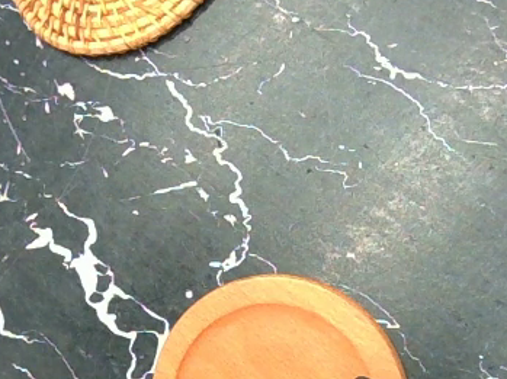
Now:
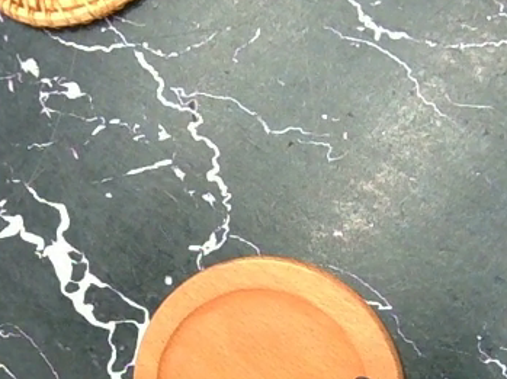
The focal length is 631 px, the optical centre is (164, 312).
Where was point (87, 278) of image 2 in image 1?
[112, 289]
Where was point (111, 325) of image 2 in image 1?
[132, 335]
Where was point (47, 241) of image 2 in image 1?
[74, 254]
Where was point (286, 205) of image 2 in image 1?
[303, 227]
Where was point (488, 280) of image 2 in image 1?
[491, 304]
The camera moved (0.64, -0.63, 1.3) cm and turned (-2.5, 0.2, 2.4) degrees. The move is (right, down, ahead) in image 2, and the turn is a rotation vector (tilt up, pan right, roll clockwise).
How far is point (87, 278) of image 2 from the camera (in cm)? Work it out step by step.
In image 1: (112, 289)
Lens distortion: small
With the camera's turn undone = (112, 289) rotated by (2.5, -0.2, -2.4) degrees = (108, 264)
Shift in x = 108 − 87 = 21 px
Pixels from centre = 108 − 164 = -56 px
Depth = (focal length × move right − pixels from centre × move ahead) / shift = (631 × 0.64 − (-56) × 1.3) / 21 = (403.84 − (-72.8)) / 21 = 476.64 / 21 = 22.7 cm
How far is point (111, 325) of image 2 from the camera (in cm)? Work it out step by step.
In image 1: (132, 335)
Lens distortion: small
With the camera's turn undone = (132, 335) rotated by (2.5, -0.2, -2.4) degrees = (130, 309)
Shift in x = 130 − 111 = 19 px
Pixels from centre = 130 − 164 = -34 px
Depth = (focal length × move right − pixels from centre × move ahead) / shift = (631 × 0.64 − (-34) × 1.3) / 19 = (403.84 − (-44.2)) / 19 = 448.04 / 19 = 23.6 cm
